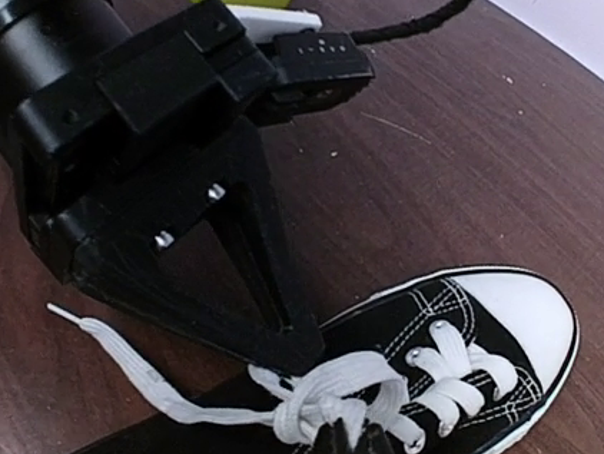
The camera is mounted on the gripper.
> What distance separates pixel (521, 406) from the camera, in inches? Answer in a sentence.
The distance between the lens and pixel (521, 406) is 7 in.
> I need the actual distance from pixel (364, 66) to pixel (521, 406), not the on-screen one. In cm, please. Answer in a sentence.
distance from pixel (364, 66) to pixel (521, 406) is roughly 15 cm
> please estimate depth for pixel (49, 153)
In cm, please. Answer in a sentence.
From the lens, pixel (49, 153) is about 9 cm away.
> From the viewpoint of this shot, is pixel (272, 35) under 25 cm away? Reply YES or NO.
YES
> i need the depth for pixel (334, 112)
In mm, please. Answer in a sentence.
Relative to the camera, pixel (334, 112) sits at a depth of 341 mm.
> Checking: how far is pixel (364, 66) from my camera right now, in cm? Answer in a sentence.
From where the picture was taken, pixel (364, 66) is about 19 cm away.
